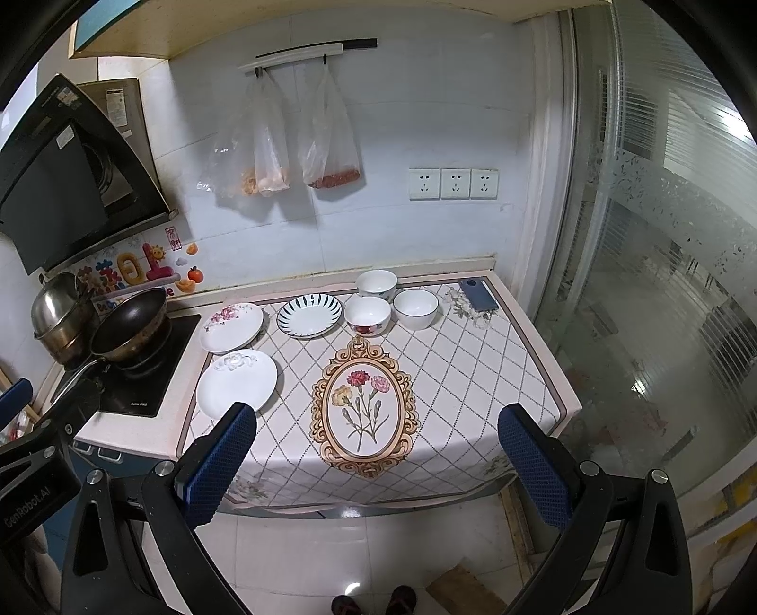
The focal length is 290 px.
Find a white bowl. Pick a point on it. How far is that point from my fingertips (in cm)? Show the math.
Where the fingertips would meet: at (379, 402), depth ≈ 12.9 cm
White bowl: at (416, 306), depth ≈ 76.3 cm
Forward = object depth − fingertip depth = 76.3 − 12.9 = 63.4 cm
Right of the fingertips ≈ 10.3 cm
Down from the fingertips ≈ -7.8 cm
Distance = √(forward² + right² + down²) = √(63.4² + 10.3² + (-7.8)²) = 64.7 cm
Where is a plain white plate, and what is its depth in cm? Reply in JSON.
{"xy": [245, 374], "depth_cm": 65.6}
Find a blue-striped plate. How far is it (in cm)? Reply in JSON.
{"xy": [306, 317], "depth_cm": 80.2}
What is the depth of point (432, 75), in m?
0.528
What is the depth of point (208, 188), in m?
0.609
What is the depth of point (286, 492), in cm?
58.0
